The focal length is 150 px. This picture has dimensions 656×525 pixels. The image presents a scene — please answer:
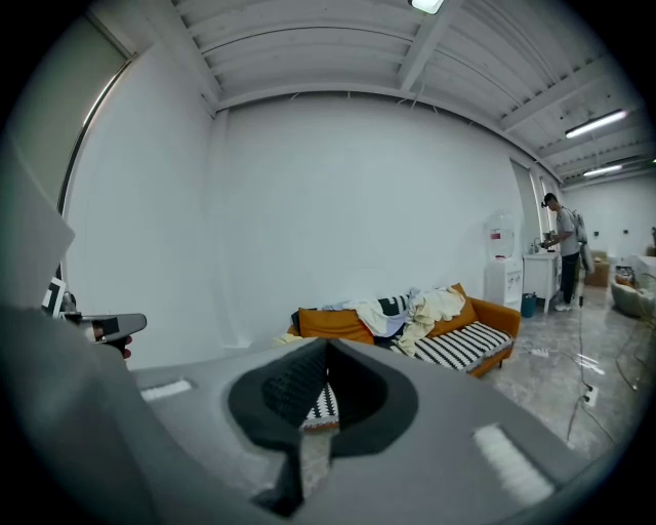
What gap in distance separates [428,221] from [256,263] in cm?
155.1

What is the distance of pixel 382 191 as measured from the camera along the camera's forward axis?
1.230 m

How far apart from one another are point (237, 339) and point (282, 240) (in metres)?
0.961

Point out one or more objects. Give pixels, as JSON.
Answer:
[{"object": "sofa", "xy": [482, 337]}]

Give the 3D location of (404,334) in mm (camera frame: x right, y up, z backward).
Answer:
(557, -549, -1062)

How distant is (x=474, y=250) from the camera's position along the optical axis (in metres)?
1.304

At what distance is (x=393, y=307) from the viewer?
1188 millimetres

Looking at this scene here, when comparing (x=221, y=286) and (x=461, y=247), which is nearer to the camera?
(x=221, y=286)

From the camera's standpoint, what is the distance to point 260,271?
3.908 ft

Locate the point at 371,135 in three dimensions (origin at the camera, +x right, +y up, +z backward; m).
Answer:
(0.381, 1.216, -1.210)

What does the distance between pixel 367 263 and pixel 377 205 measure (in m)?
0.494

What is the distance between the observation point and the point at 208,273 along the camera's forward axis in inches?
42.57

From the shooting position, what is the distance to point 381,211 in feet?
4.051

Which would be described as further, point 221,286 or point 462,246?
point 462,246

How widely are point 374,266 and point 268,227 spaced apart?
3.036 feet

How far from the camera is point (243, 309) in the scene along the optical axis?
1191mm

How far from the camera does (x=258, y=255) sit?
1.186m
